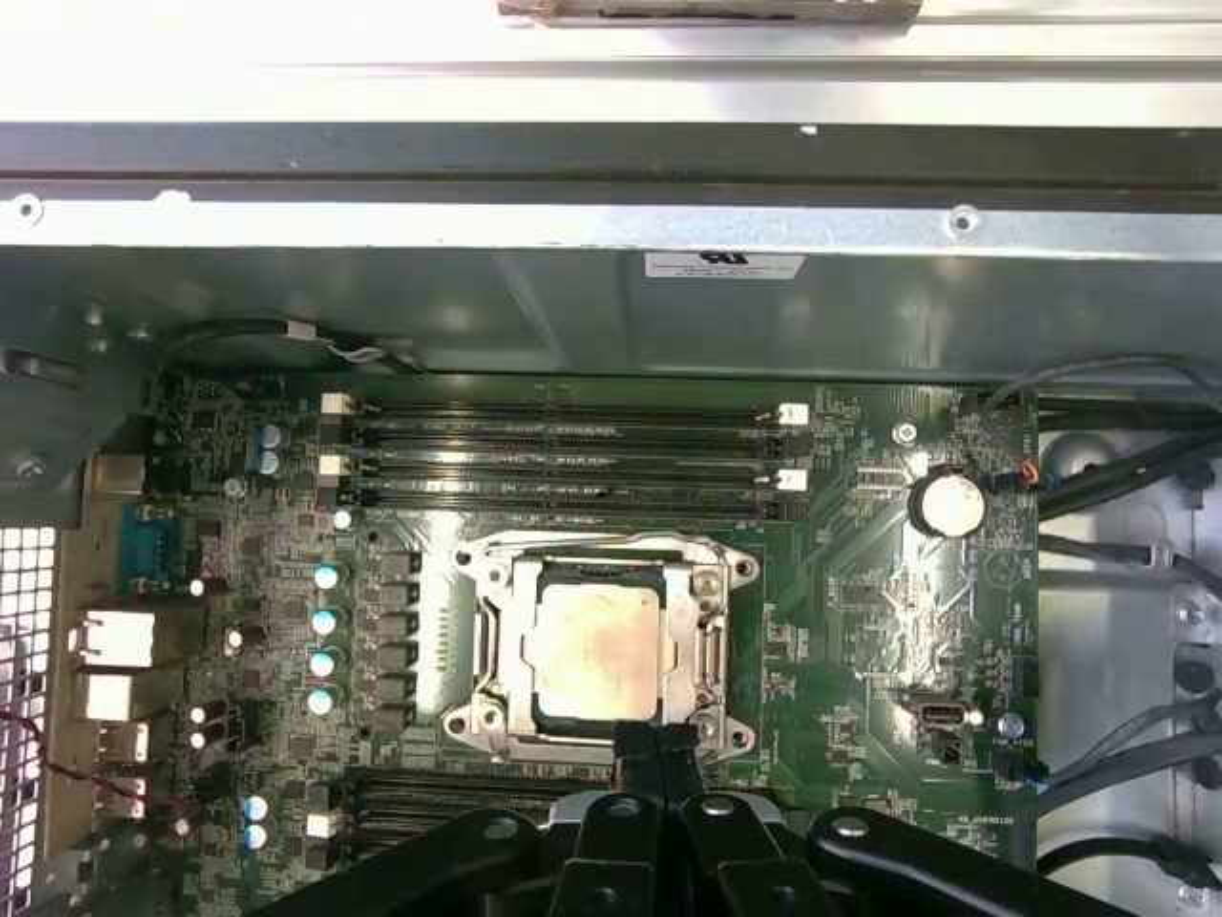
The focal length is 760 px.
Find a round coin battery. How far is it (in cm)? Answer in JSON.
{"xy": [948, 503], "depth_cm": 24.4}
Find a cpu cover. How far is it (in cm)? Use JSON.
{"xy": [711, 642], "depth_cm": 24.4}
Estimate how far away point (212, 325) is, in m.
0.203
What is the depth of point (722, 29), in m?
0.287
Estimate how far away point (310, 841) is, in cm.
24.1
